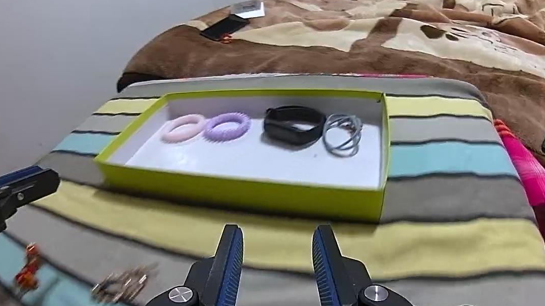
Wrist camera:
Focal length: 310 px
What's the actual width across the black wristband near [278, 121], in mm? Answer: 62 millimetres
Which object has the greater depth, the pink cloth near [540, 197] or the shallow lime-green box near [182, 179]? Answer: the pink cloth
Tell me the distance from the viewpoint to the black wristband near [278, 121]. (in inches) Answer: 12.3 inches
